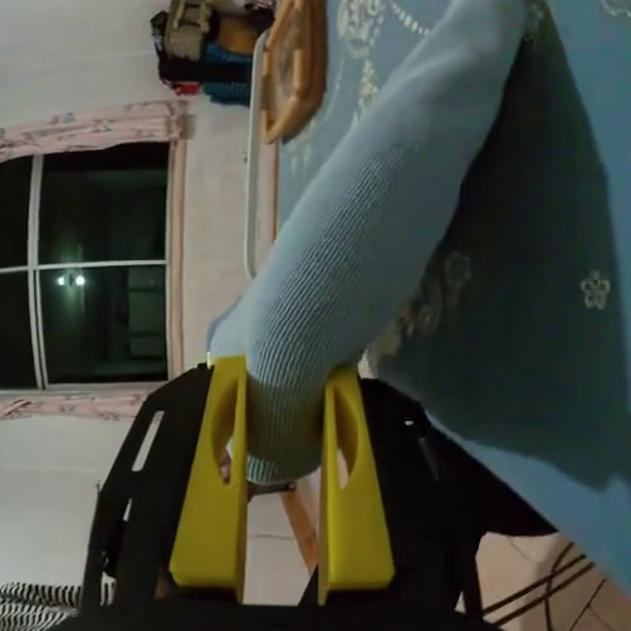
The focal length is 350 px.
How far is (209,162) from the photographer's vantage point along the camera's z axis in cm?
320.9

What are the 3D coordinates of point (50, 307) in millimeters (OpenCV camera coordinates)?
(-2857, -194, 3182)

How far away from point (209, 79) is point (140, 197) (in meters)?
1.372

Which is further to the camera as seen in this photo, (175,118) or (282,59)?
(175,118)

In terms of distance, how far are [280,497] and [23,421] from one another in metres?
2.942

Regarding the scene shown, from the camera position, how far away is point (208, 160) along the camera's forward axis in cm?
320.1

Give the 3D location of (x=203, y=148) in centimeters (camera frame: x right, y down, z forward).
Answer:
(-104.9, -165.3, 317.2)

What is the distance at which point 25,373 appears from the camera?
3.118 metres

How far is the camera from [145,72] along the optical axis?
113.61 inches

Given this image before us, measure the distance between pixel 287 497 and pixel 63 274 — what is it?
331.8cm

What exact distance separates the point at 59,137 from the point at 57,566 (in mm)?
3915

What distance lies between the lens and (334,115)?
2.290 ft

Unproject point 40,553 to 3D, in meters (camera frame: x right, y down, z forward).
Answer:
(-2.230, 1.855, 1.848)

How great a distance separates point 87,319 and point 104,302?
0.284 metres

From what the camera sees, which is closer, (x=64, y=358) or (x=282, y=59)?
(x=282, y=59)

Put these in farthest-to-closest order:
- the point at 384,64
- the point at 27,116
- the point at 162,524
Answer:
1. the point at 27,116
2. the point at 384,64
3. the point at 162,524

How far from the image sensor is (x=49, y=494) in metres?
2.590

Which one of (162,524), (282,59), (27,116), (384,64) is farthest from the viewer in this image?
(27,116)

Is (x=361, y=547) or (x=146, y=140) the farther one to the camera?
(x=146, y=140)

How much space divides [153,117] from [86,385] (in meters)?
2.904

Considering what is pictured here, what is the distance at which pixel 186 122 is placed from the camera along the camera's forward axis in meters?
3.090

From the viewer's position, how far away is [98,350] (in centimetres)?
339.2

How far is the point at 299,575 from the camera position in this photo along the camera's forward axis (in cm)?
211.2
